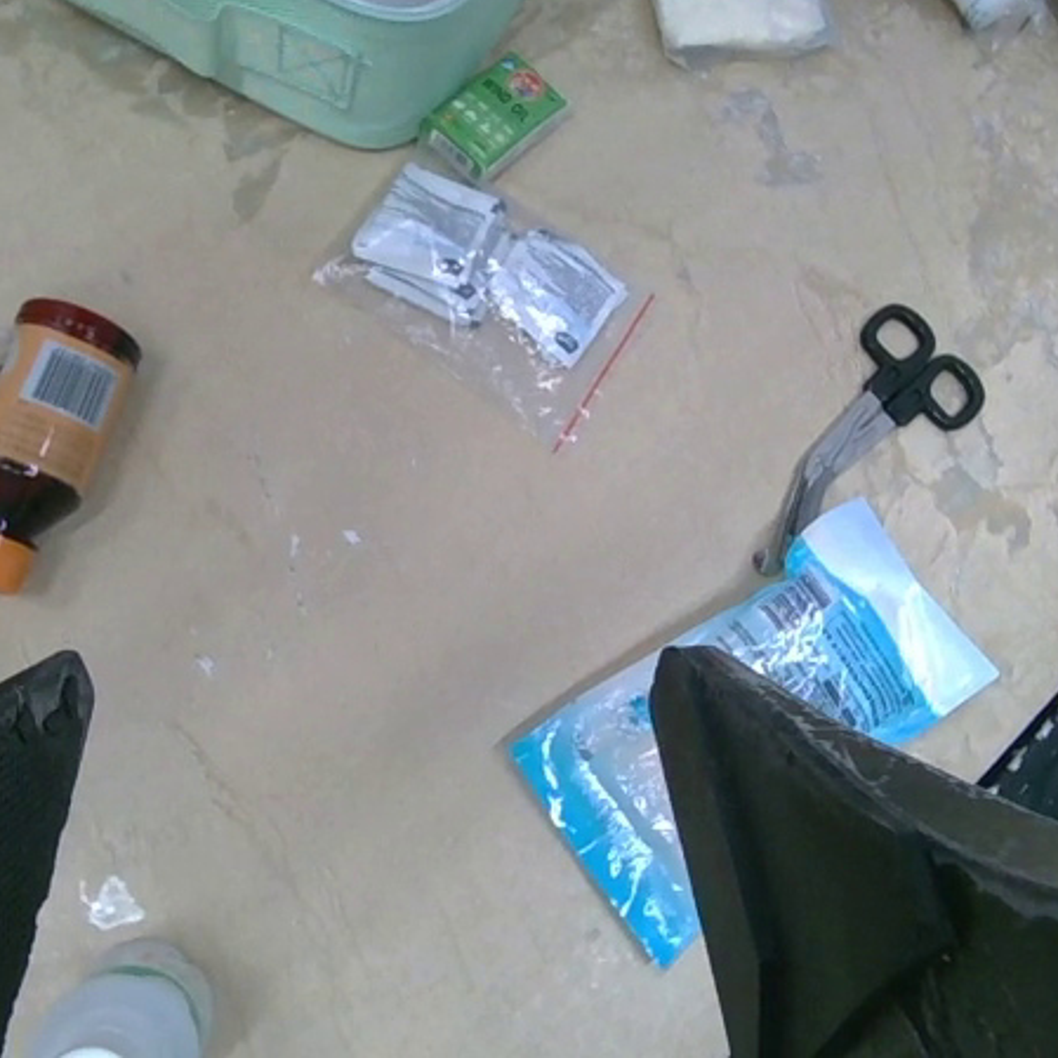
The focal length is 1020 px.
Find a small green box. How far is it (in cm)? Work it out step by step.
Position in the image: (500, 114)
Edge pixels: (465, 85), (522, 154)
Size in pixels = sqrt((522 - 465)**2 + (154 - 85)**2) = 89 px
True size ~ 3.8 cm
Depth = focal length * true size / size in pixels = 1020 * 3.8 / 89 = 43.6 cm
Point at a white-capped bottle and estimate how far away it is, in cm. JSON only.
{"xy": [133, 1012], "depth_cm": 26.5}
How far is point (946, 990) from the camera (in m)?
0.078
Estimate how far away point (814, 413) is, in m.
0.435
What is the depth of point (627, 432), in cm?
41.7
